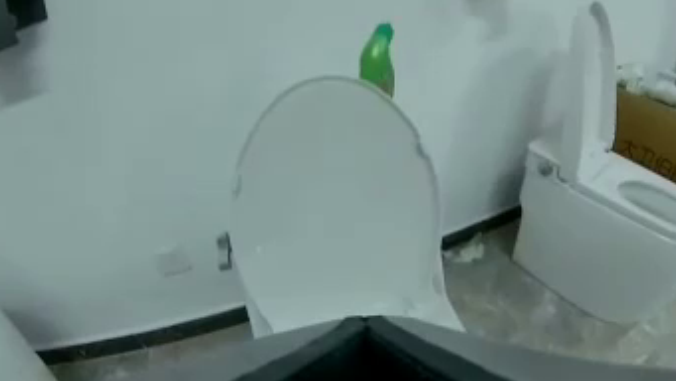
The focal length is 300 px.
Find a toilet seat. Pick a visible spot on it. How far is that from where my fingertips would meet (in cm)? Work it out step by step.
Where the fingertips would meet: at (378, 310), depth ≈ 11.0 cm
Toilet seat: at (336, 191), depth ≈ 46.2 cm
Forward = object depth − fingertip depth = 46.2 − 11.0 = 35.2 cm
Right of the fingertips ≈ -4.2 cm
Down from the fingertips ≈ -2.4 cm
Straight-line distance = √(forward² + right² + down²) = √(35.2² + (-4.2)² + (-2.4)²) = 35.5 cm
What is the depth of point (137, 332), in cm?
80.4
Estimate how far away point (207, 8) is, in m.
0.53
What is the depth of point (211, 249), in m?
0.78
